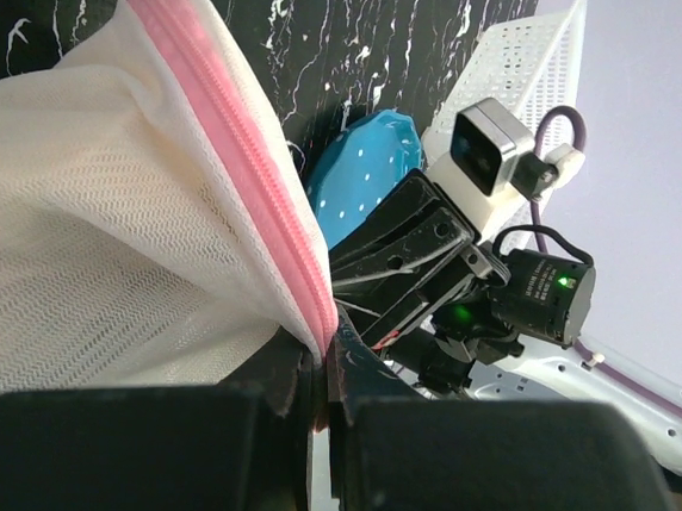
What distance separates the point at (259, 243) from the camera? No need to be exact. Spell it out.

Ten centimetres

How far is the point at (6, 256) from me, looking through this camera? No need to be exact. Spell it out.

Twelve centimetres

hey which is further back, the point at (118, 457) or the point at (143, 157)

The point at (143, 157)

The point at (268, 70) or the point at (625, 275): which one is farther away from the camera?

The point at (625, 275)

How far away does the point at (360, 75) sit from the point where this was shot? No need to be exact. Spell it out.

Forty-one centimetres

